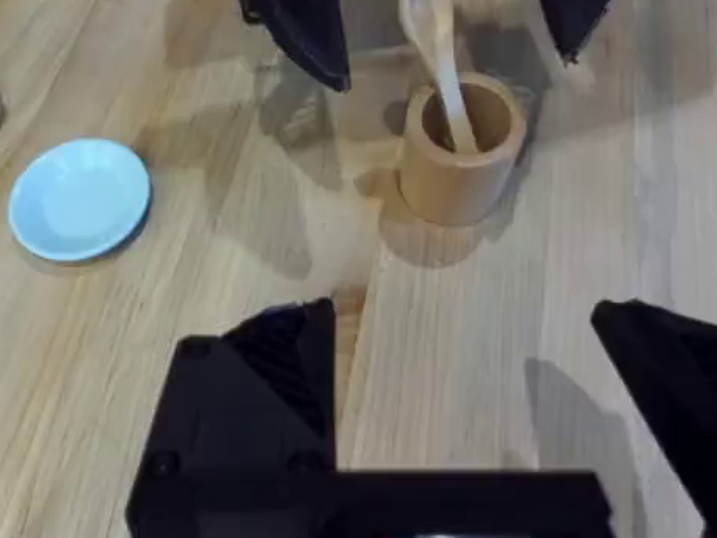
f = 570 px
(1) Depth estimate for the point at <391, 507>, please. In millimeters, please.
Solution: 89 mm
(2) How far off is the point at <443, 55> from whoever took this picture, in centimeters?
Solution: 26.7 cm
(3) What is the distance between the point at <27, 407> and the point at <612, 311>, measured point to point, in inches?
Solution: 10.6 in
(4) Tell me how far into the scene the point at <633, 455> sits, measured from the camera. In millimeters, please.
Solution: 271 mm
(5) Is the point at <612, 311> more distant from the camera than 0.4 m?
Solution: no
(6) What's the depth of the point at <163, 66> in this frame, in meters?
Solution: 0.369 m
